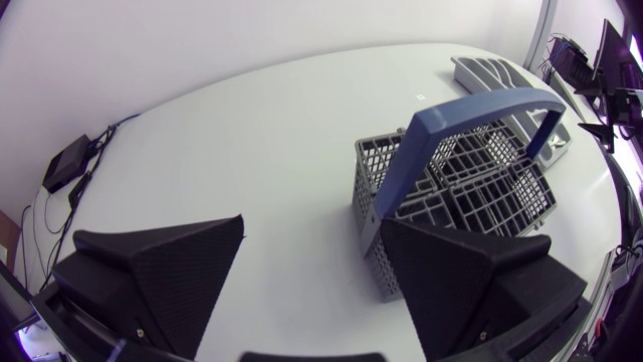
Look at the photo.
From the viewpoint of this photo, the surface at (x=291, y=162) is 35.5 cm away.
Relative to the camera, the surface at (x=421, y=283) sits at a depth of 6.8 cm.
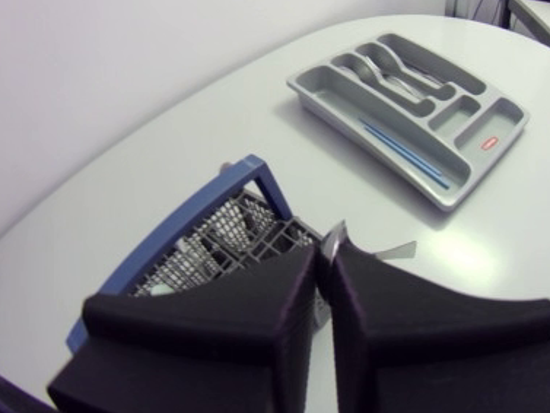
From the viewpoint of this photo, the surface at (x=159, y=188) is 54.2 cm away.
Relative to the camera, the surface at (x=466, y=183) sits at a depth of 39.1 cm.
